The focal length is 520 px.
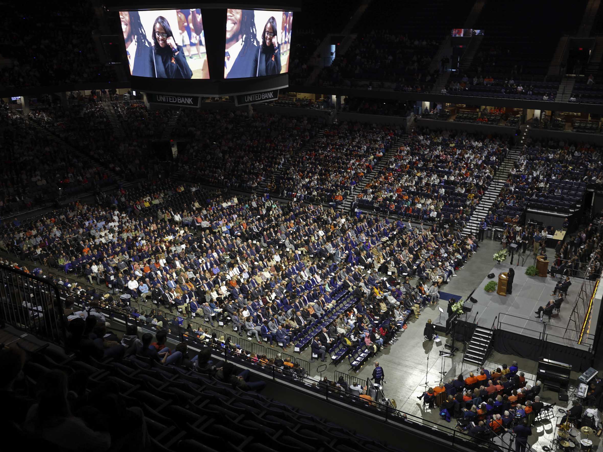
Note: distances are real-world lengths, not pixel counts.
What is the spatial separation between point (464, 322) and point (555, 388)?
420 cm

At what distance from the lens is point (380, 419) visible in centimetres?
1064

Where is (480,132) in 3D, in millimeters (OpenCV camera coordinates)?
(14146, -7387, 40930)

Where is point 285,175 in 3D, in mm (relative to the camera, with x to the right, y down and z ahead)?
(-1212, -3946, 40410)

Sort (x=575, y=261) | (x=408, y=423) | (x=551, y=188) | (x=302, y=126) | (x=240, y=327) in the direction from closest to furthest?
(x=408, y=423)
(x=240, y=327)
(x=575, y=261)
(x=551, y=188)
(x=302, y=126)

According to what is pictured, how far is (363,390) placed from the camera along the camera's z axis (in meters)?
17.5

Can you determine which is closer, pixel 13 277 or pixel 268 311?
pixel 13 277

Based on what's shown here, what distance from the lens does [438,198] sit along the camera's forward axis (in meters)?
34.1

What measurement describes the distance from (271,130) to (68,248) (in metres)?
24.1

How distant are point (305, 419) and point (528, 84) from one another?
37751mm

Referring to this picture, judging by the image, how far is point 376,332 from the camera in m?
20.4

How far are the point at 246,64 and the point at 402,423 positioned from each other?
22.7m

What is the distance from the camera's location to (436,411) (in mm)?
17223

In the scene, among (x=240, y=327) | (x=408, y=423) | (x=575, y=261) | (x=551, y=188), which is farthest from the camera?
(x=551, y=188)

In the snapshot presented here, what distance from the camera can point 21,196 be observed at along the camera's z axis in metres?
36.4

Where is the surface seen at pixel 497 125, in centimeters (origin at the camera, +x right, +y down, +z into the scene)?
(1529, -786, 4033)

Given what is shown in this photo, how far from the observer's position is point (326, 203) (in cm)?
3681

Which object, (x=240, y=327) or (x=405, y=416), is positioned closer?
(x=405, y=416)

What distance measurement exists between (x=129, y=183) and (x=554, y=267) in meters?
31.9

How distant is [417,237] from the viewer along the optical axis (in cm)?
2898

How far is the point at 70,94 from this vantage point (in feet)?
184

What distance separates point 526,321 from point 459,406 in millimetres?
6454

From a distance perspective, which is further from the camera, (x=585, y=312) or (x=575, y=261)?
(x=575, y=261)
